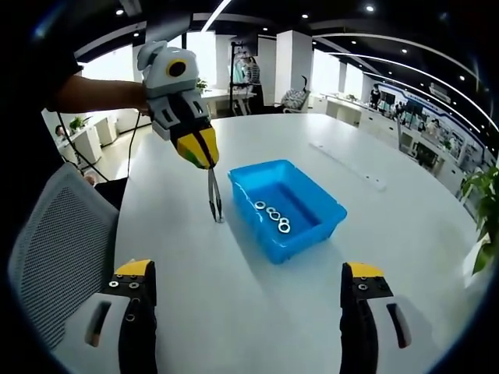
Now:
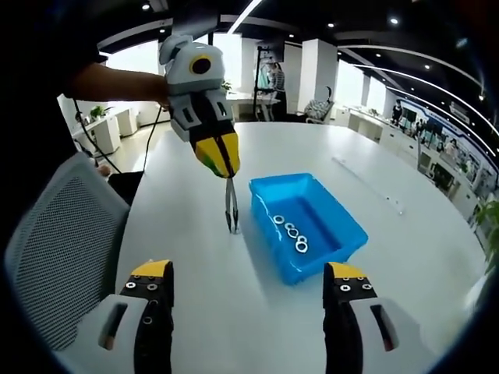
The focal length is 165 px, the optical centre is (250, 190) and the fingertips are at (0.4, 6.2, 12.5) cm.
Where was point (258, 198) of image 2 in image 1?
[238, 186]
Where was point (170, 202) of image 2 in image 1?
[156, 202]
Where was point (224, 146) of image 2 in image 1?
[203, 141]
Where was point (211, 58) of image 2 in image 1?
[186, 61]
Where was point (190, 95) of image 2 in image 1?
[168, 97]
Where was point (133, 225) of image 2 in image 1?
[124, 228]
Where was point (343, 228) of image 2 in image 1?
[322, 206]
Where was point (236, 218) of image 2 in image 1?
[219, 207]
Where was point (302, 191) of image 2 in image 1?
[280, 176]
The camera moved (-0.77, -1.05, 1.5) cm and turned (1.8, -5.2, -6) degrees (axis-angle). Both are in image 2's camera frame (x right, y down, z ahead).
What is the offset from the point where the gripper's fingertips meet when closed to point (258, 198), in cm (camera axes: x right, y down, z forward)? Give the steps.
Same point in image 1: (238, 186)
Lens distortion: small
With the camera's turn undone = (238, 186) rotated by (-1.8, 5.2, 6) degrees = (253, 191)
Parallax in y = 191 - 198 = -7 px, too small to triangulate
Depth: about 23.3 cm
Right of the camera = (x - centre x) * depth / focal length = (258 - 250) * 23.3 / 165 = 1.1 cm
Down from the camera = (y - centre y) * depth / focal length = (198 - 190) * 23.3 / 165 = 1.1 cm
Offset = (right, down, depth) - fingertips = (1.1, 1.1, 23.3) - (0.4, 6.2, 12.5) = (0.7, -5.1, 10.8) cm
Between the fingers? no
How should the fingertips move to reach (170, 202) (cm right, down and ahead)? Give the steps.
Same point in image 1: (156, 202)
Lens distortion: too large to triangulate
Depth: about 29.0 cm
Right of the camera: about -15.4 cm
Down from the camera: about 2.3 cm
Offset = (right, down, depth) - fingertips = (-15.4, 2.3, 29.0) - (0.4, 6.2, 12.5) = (-15.8, -3.9, 16.5) cm
Between the fingers? no
